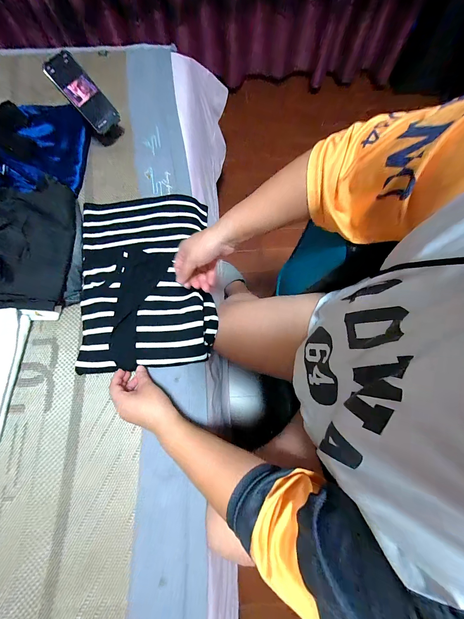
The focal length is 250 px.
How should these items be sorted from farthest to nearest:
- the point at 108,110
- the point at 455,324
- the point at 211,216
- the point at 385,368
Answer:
1. the point at 211,216
2. the point at 108,110
3. the point at 385,368
4. the point at 455,324

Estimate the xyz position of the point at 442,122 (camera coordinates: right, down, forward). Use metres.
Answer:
(0.196, -0.174, 0.234)

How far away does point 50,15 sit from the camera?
103.0 centimetres

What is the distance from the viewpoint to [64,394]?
0.492 meters

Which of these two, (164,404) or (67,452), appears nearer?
(164,404)

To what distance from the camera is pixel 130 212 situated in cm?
58.6

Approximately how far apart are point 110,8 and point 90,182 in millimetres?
1028

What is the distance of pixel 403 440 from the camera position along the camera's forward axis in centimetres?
23.1

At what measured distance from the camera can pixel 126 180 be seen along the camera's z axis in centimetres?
61.5

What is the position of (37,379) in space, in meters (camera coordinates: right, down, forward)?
(-0.384, 0.138, 0.496)

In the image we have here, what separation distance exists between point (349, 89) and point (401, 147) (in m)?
1.108

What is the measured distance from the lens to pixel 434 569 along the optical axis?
166mm

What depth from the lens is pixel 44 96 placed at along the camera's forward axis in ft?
2.299

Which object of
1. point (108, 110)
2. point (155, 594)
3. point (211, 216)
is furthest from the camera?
point (211, 216)

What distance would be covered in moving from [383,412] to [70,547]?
21.59 inches

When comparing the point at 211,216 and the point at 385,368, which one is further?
the point at 211,216

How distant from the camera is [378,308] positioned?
0.954 feet

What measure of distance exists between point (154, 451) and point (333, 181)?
51.9 cm

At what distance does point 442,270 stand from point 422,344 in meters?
0.071

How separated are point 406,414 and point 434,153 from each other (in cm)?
24.2

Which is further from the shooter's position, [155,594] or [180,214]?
[180,214]

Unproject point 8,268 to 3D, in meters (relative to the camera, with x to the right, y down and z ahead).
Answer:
(-0.440, -0.080, 0.495)

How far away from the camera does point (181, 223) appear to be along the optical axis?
0.575 meters
